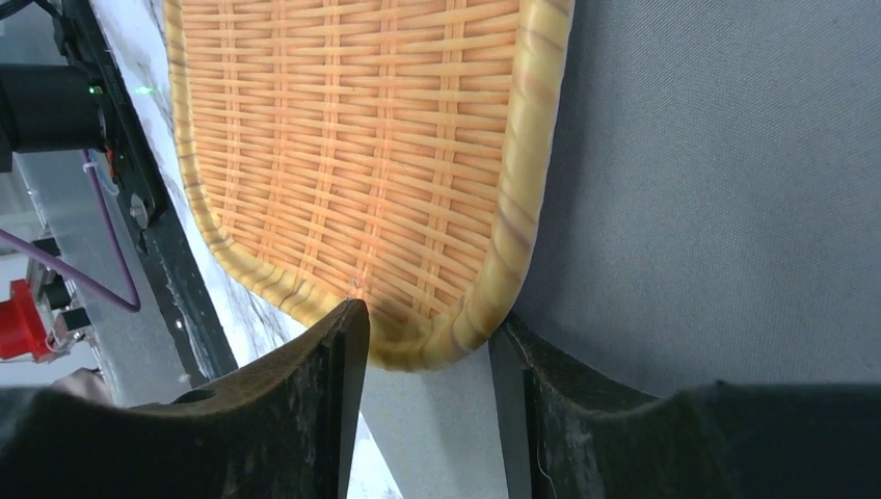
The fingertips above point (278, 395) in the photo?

yes

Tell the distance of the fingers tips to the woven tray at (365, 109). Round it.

~7cm

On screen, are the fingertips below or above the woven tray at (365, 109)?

below

